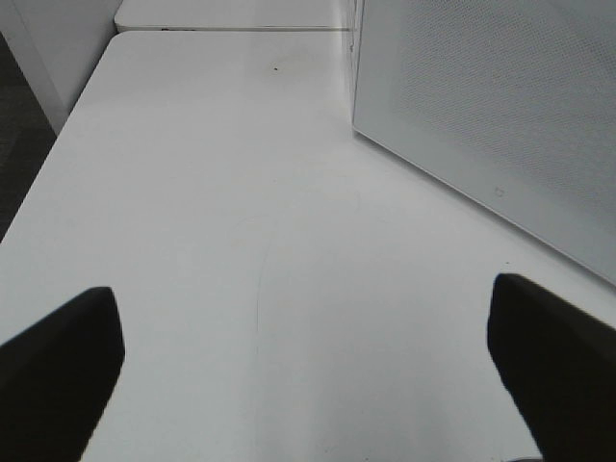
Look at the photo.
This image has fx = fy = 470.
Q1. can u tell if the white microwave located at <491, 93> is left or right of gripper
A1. Right.

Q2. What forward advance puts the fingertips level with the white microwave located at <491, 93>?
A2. 10.4 inches.

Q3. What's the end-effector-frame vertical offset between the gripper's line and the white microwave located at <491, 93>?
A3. Up: 1.0 inches.

